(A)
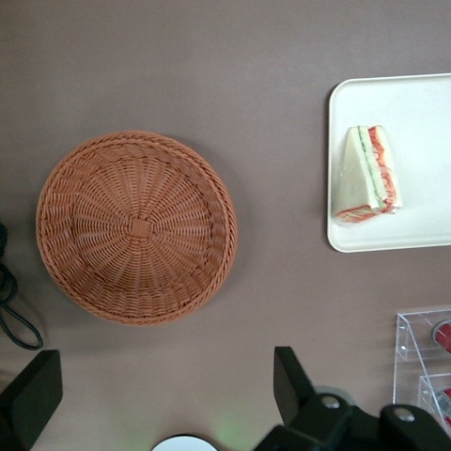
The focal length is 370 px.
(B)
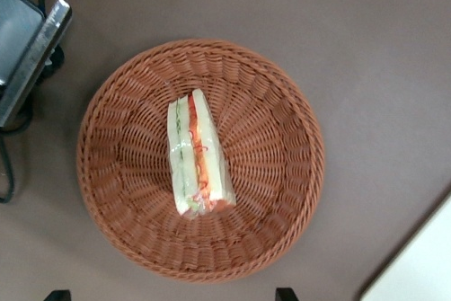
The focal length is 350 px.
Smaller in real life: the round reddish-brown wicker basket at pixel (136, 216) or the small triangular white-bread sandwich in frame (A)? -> The small triangular white-bread sandwich
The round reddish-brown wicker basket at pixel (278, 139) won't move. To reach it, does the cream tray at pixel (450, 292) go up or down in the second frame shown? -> Up
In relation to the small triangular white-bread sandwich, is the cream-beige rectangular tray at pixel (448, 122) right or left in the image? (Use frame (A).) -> Right
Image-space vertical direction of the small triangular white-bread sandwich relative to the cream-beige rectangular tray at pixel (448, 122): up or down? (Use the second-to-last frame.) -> Down
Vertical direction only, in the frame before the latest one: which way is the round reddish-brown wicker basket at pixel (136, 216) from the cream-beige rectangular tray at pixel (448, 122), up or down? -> Down
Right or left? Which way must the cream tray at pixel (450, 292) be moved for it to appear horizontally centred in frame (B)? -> Left
